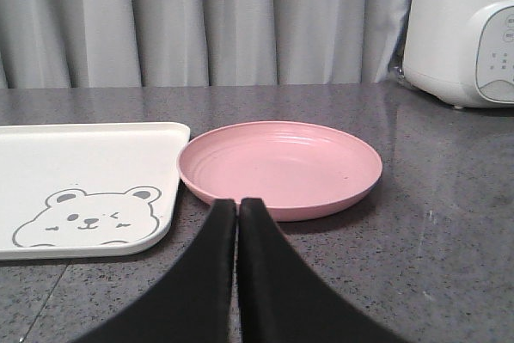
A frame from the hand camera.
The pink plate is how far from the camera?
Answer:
The scene depth at the pink plate is 44.0 cm.
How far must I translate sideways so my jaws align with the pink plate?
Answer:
The sideways correction needed to align the end effector with the pink plate is 7.6 cm to the right.
